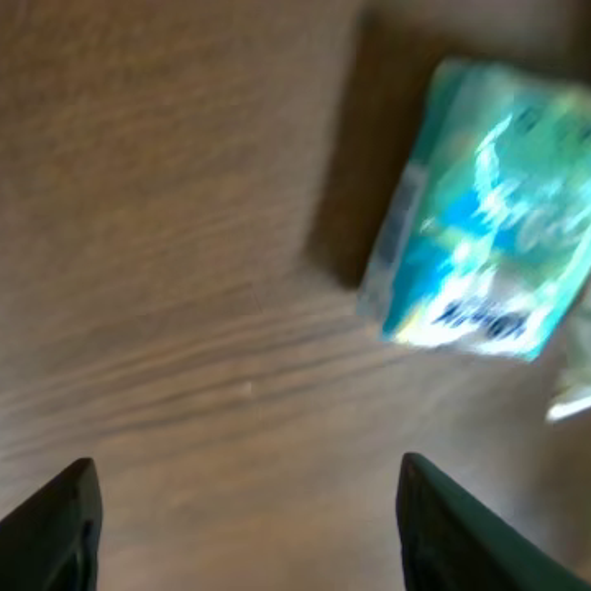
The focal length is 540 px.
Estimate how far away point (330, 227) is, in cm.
15.9
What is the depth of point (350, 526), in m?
0.237
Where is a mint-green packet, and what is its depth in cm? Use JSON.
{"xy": [531, 153], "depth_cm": 12.5}
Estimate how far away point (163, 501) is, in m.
0.207
